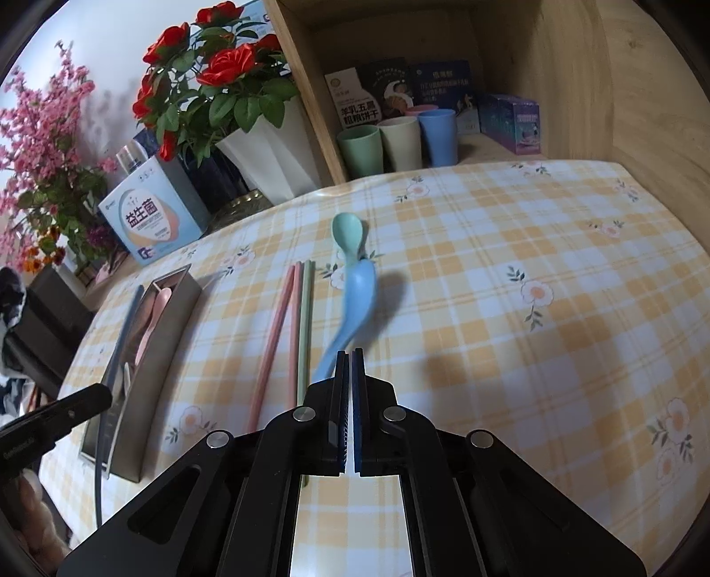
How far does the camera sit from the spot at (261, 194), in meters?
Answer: around 0.628 m
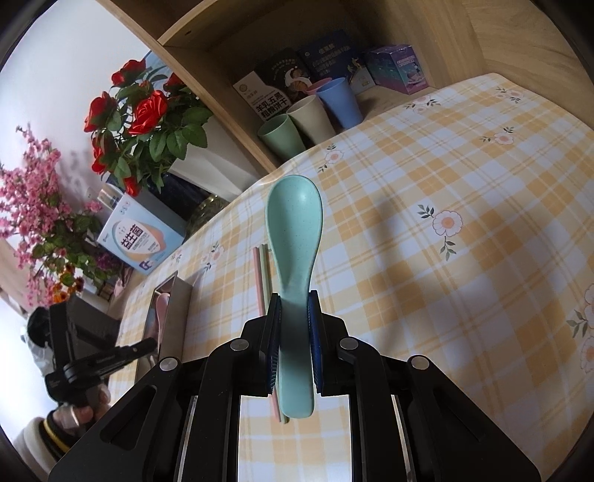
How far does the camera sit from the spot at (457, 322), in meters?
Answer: around 0.129 m
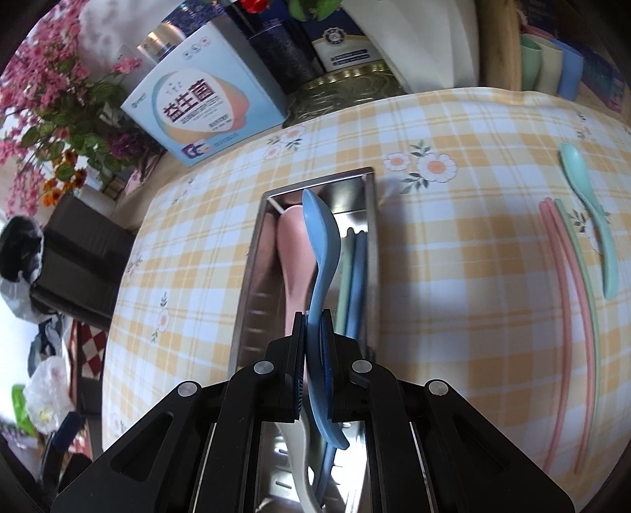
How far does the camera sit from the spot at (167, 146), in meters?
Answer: around 0.428 m
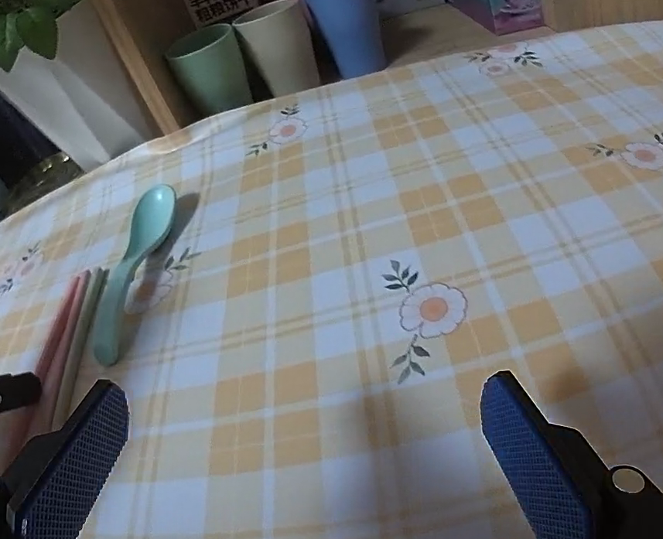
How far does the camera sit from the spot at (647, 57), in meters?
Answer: around 0.314 m
